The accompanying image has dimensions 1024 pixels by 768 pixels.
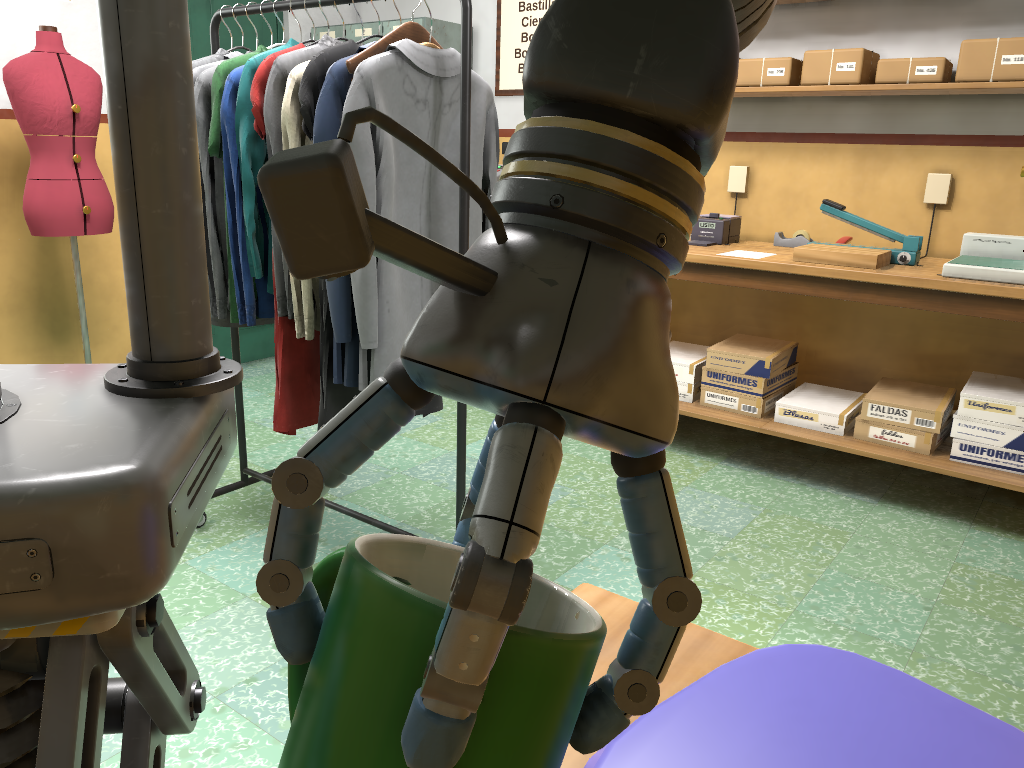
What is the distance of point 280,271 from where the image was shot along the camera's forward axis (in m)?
2.02

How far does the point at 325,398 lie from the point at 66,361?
227.6cm

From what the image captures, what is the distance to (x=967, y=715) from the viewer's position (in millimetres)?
506

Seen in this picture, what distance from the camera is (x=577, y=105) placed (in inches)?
8.57

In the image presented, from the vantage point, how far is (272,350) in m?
4.64

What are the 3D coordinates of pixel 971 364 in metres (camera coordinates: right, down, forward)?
(1.763, -0.075, 3.113)

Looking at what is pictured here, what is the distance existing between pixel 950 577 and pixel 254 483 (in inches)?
91.11

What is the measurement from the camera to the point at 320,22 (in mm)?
4432

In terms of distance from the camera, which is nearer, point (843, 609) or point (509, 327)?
point (509, 327)

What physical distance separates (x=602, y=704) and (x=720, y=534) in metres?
2.54

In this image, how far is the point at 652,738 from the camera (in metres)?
0.48

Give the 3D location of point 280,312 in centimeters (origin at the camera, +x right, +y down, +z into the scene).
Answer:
(-58.5, -18.1, 205.1)

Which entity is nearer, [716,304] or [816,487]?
[816,487]

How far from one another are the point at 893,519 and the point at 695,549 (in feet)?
2.58

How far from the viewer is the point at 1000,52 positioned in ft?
8.73

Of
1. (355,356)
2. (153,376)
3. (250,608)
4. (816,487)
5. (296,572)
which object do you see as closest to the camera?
(296,572)

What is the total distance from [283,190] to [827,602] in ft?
7.84

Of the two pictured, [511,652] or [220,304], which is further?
[220,304]

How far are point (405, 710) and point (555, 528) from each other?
250.1cm

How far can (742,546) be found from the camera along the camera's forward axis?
2.58 m

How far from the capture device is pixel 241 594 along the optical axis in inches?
87.44

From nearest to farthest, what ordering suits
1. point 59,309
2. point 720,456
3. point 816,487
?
point 816,487 < point 720,456 < point 59,309

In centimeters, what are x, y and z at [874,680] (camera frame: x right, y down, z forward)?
(24.0, 19.6, 53.7)
